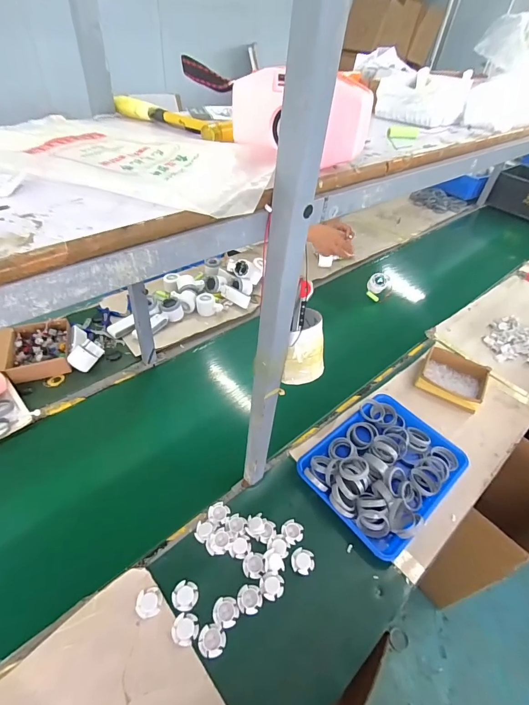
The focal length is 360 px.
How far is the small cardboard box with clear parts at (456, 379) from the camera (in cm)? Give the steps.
Opposite edges: (422, 367), (484, 395)
True span: about 18.4 cm
Span in the image = sqrt((484 - 422)^2 + (395 - 367)^2) = 68 px
Depth = focal length * true span / span in the image = 360 * 18.4 / 68 = 97.4 cm
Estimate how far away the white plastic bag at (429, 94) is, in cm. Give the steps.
Opposite edges: (375, 94), (467, 99)
True span: about 17.8 cm
Span in the image = sqrt((467 - 375)^2 + (99 - 94)^2) = 92 px
Depth = focal length * true span / span in the image = 360 * 17.8 / 92 = 69.7 cm
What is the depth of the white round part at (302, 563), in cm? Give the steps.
Opposite edges: (302, 548), (302, 575)
True span: about 5.0 cm
Span in the image = 575 - 548 = 27 px
Depth = focal length * true span / span in the image = 360 * 5.0 / 27 = 66.7 cm
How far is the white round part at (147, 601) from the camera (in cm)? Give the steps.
Opposite edges: (149, 587), (149, 618)
True span: about 5.1 cm
Span in the image = 618 - 587 = 31 px
Depth = focal length * true span / span in the image = 360 * 5.1 / 31 = 59.2 cm
